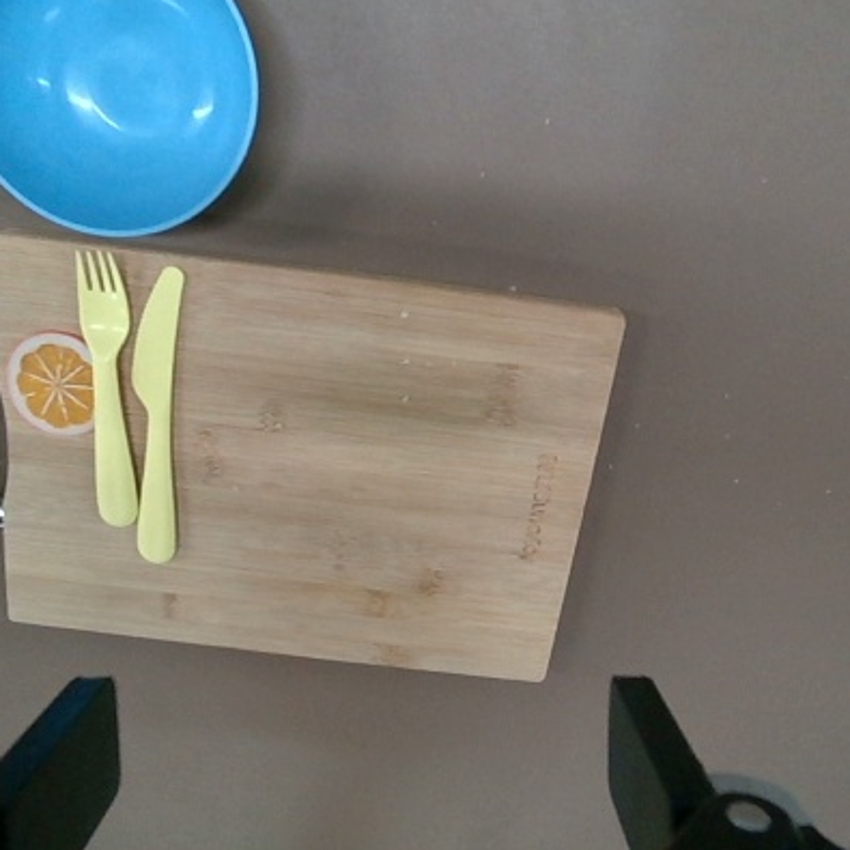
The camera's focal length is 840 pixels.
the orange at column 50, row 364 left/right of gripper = Left.
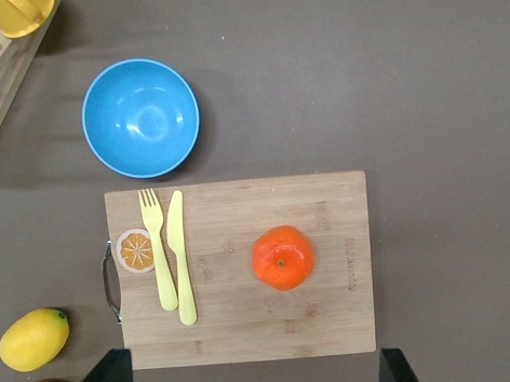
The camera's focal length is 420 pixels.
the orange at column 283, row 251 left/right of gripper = Right.
